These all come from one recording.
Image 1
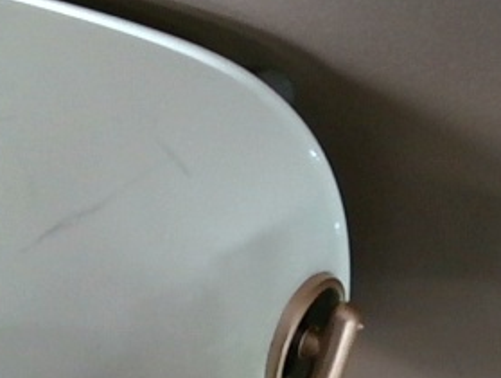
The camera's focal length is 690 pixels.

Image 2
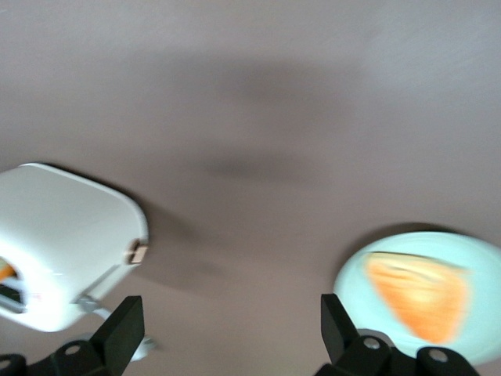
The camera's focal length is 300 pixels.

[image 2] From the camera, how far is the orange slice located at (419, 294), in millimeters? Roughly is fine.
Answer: 339 millimeters.
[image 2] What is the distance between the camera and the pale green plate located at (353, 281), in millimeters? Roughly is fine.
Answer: 389 millimeters.
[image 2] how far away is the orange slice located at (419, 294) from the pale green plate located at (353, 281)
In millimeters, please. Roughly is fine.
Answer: 77 millimeters.
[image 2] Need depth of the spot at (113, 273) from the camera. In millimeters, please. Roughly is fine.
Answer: 398 millimeters.
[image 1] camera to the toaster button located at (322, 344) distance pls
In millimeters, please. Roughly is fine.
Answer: 190 millimeters.
